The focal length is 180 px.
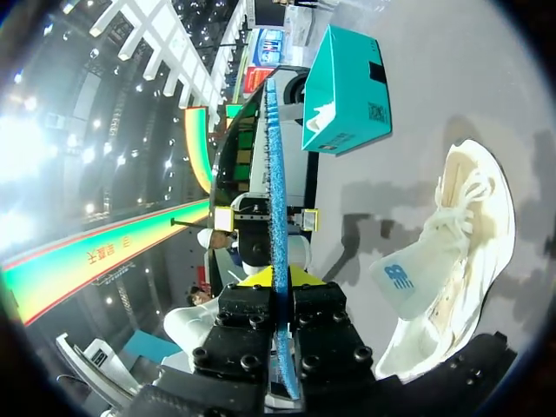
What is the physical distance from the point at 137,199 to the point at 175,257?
2524 mm

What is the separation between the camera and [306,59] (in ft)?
13.587

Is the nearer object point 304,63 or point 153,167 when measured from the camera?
point 304,63

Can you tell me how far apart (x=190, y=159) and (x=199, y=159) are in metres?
0.345

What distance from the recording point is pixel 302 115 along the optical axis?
0.799 meters

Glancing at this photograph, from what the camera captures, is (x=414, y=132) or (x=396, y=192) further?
(x=396, y=192)

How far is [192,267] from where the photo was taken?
5782 millimetres

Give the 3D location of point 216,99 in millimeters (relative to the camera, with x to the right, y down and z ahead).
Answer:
(-2466, -3962, 6120)

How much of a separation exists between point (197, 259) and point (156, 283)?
188.5 cm

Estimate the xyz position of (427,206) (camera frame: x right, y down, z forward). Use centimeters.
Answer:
(24.1, 0.9, 22.9)

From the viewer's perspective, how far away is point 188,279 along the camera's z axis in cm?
574.3

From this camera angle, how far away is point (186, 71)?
507.7 cm

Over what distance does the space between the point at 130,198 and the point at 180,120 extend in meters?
3.330

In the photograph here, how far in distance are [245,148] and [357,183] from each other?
7.666 feet

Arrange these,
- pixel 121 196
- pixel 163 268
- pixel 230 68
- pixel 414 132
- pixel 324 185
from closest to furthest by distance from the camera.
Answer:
pixel 414 132 < pixel 324 185 < pixel 121 196 < pixel 163 268 < pixel 230 68

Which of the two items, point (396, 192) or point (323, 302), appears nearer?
point (323, 302)

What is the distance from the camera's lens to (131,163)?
411.8cm

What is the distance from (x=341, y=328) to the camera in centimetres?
6.2

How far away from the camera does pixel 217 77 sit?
19.699 ft

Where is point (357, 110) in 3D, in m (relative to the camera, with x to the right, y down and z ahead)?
(0.158, -0.183, 0.319)

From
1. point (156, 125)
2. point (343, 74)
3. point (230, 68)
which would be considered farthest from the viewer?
point (230, 68)

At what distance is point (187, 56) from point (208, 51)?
1285 mm

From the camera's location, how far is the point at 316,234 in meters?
0.899
